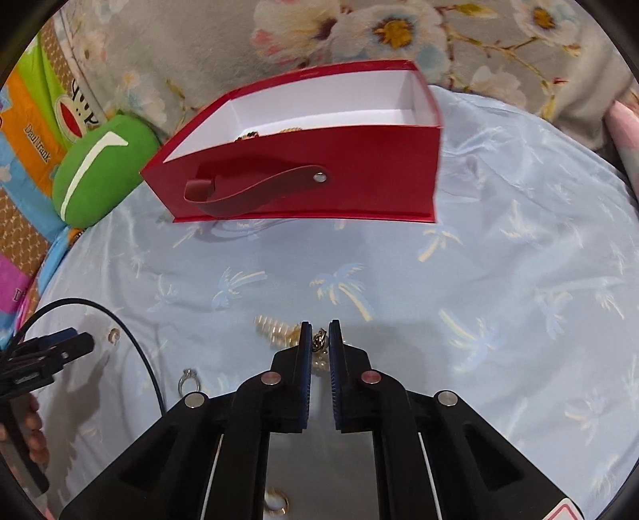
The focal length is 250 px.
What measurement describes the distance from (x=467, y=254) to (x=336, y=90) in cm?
32.3

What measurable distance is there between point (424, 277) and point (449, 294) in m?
0.023

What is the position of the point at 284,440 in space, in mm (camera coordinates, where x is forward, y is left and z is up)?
(118, 21, -99)

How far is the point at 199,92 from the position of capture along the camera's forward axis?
1.314 ft

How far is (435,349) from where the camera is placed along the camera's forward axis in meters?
0.136

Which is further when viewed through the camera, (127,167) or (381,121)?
(127,167)

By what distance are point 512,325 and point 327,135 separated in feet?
0.612

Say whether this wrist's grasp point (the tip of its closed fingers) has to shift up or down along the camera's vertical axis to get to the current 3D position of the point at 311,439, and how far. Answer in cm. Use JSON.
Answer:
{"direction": "down", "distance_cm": 6.0}

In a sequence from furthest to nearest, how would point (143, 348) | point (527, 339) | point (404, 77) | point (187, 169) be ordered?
point (404, 77), point (187, 169), point (143, 348), point (527, 339)

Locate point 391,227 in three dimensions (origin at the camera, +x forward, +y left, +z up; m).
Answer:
(0.208, -0.062, 0.036)

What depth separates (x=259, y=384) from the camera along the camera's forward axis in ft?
0.244

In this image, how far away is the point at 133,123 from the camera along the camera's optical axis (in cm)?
43.1

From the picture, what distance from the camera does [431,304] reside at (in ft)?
0.511

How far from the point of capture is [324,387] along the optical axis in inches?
5.34

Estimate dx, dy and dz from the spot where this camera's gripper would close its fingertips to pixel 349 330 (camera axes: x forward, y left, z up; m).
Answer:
(0.028, -0.017, -0.003)

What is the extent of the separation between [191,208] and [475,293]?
1.014ft

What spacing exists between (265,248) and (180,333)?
107mm

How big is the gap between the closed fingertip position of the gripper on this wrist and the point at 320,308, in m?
0.043

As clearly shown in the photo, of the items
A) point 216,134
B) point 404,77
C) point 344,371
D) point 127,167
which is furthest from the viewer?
point 127,167

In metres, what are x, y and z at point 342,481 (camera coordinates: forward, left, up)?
(0.097, -0.012, -0.114)

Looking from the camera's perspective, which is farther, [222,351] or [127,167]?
[127,167]

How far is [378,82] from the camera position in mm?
292

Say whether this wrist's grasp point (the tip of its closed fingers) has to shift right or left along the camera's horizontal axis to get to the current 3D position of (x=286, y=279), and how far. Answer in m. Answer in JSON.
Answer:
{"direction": "left", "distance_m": 0.028}

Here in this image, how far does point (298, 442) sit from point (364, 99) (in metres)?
0.432

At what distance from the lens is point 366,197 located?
0.669ft

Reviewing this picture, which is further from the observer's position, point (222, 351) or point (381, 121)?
point (381, 121)

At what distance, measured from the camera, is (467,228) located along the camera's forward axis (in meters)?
0.189
